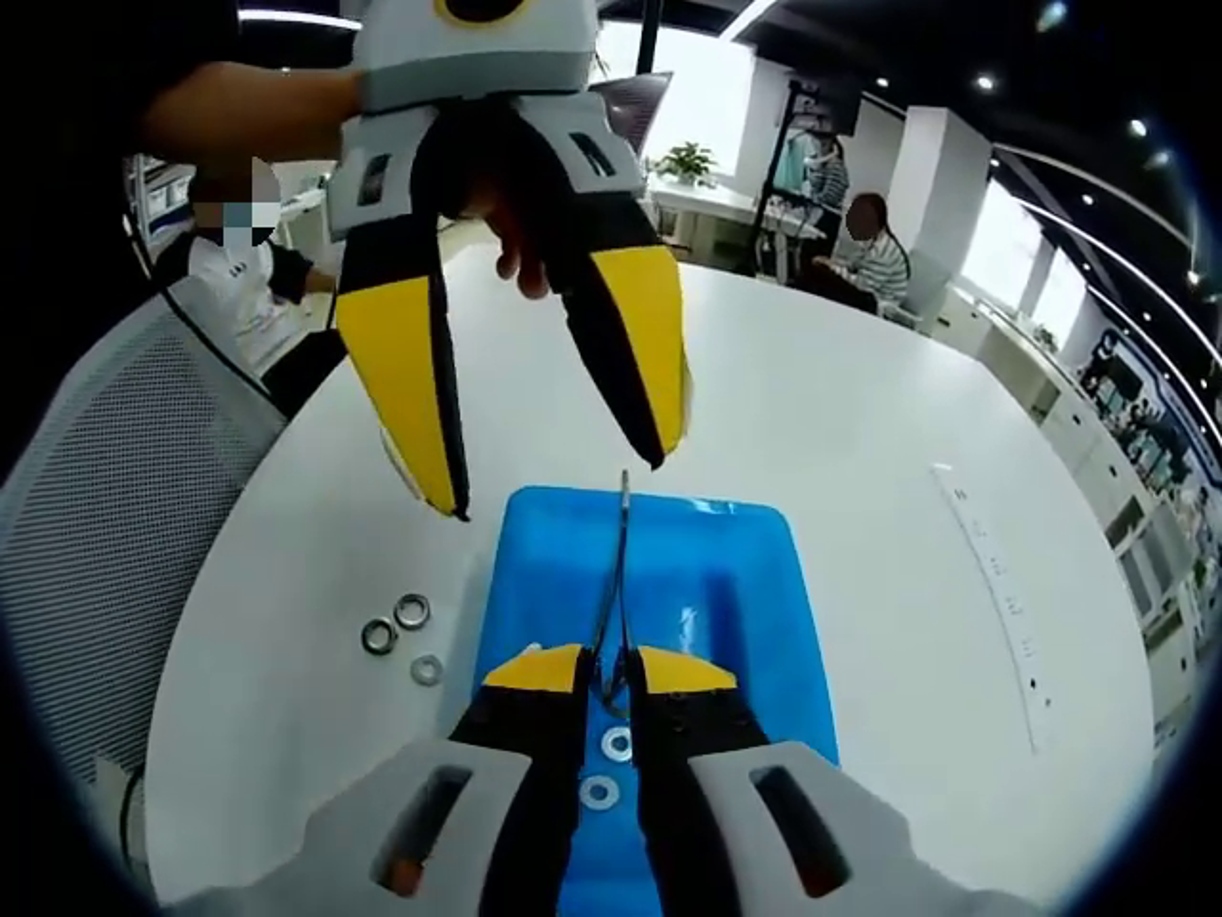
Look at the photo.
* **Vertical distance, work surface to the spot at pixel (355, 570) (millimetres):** 0
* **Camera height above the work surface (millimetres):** 180
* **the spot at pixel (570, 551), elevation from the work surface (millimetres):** 20
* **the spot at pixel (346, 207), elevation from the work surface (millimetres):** 169
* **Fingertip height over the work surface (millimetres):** 49
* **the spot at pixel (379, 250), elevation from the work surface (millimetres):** 159
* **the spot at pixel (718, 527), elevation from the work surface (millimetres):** 40
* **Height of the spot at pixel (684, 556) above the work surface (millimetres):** 18
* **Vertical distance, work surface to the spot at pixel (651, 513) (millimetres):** 47
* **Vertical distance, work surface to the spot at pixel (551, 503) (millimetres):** 50
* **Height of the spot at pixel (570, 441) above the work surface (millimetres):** 0
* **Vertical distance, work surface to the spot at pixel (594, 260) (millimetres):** 154
